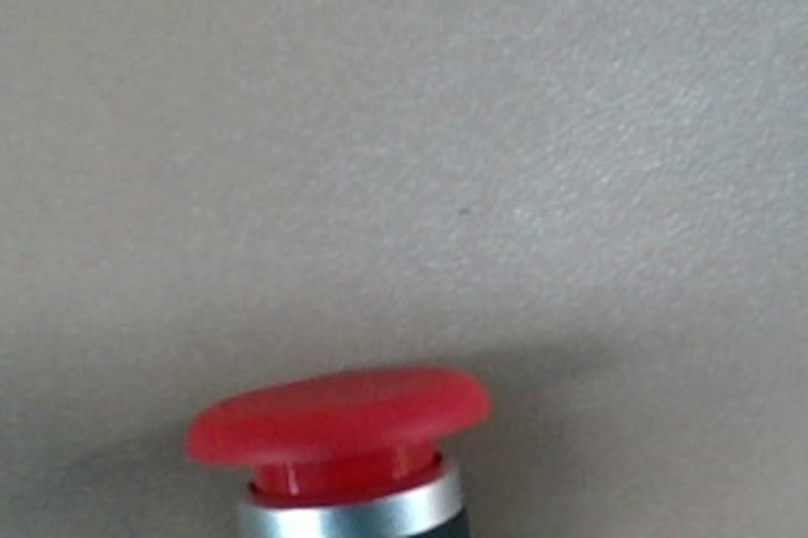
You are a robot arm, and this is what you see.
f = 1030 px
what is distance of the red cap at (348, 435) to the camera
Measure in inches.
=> I'd say 5.1 inches.
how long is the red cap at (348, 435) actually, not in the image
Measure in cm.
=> About 3.7 centimetres, I think.
